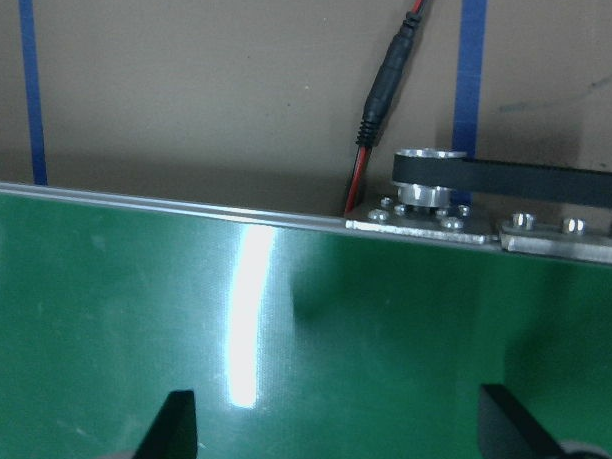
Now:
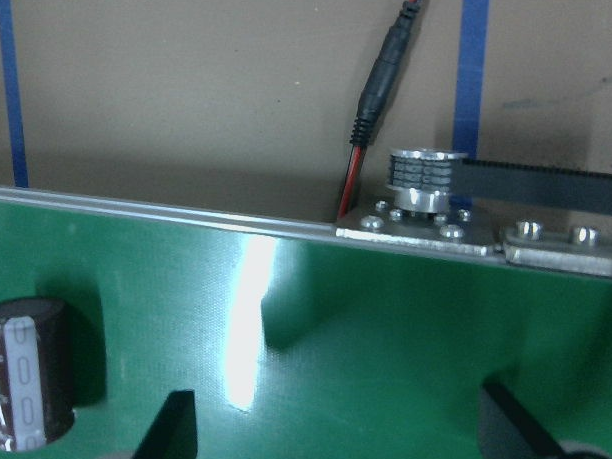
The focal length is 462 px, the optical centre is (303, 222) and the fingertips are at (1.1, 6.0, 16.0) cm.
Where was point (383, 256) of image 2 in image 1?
[389, 245]
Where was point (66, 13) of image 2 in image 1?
[87, 22]
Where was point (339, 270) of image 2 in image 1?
[346, 259]
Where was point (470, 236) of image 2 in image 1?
[469, 227]
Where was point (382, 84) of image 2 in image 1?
[386, 89]
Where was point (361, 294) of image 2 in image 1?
[367, 282]
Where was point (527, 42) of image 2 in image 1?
[521, 50]
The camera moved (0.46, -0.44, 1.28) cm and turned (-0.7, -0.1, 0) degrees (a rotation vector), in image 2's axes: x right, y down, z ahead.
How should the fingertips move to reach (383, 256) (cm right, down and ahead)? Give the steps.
Same point in image 1: (389, 245)
Lens distortion: small
Without the rotation = (389, 245) rotated by (0.7, 0.1, 0) degrees = (390, 239)
Shift in y = 239 − 256 = -17 px
Pixels from centre = 239 − 222 = 17 px
Depth = (focal length × move down − pixels from centre × move ahead) ÷ shift = (462 × (-0.44) − 17 × 1.28) ÷ (-17) = (-203.28 − 21.76) ÷ (-17) = -225.04 ÷ (-17) = 13.2 cm
Right of the camera = (x − centre x) × depth ÷ focal length = (383 − 303) × 13.2 ÷ 462 = 2.3 cm
Down from the camera = (y − centre y) × depth ÷ focal length = (256 − 222) × 13.2 ÷ 462 = 1.0 cm
From the fingertips = (right, down, depth) − fingertips = (2.3, 1.0, 13.2) − (1.1, 6.0, 16.0) = (1.2, -5.0, -2.8) cm
Would closing now pinch that exact spot? no
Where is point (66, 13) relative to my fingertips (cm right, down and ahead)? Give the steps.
Same point in image 1: (87, 22)
Lens distortion: small
Without the rotation = (87, 22) rotated by (0.7, 0.1, 0) degrees = (87, 15)
Shift in x = 87 − 66 = 21 px
Pixels from centre = 87 − 303 = -216 px
Depth = (focal length × move right − pixels from centre × move ahead) ÷ shift = (462 × 0.46 − (-216) × 1.28) ÷ 21 = (212.52 − (-276.48)) ÷ 21 = 489 ÷ 21 = 23.3 cm
Right of the camera = (x − centre x) × depth ÷ focal length = (66 − 303) × 23.3 ÷ 462 = -12.0 cm
Down from the camera = (y − centre y) × depth ÷ focal length = (13 − 222) × 23.3 ÷ 462 = -10.5 cm
From the fingertips = (right, down, depth) − fingertips = (-12.0, -10.5, 23.3) − (1.1, 6.0, 16.0) = (-13.1, -16.5, 7.3) cm
Would closing now pinch that exact spot? no
